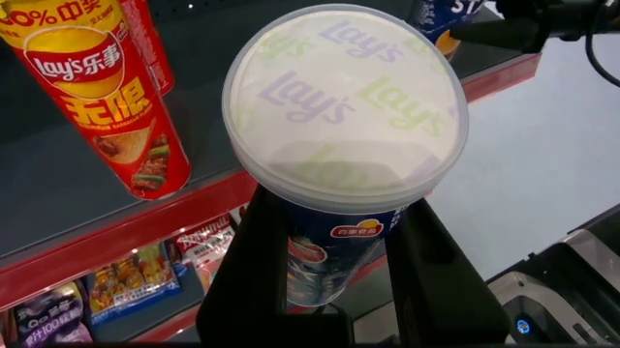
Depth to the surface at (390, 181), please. 7.0 cm
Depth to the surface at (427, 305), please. 6.8 cm
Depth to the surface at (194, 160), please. 33.8 cm
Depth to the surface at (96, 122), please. 21.1 cm
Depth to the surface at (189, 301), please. 64.6 cm
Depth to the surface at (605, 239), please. 45.4 cm
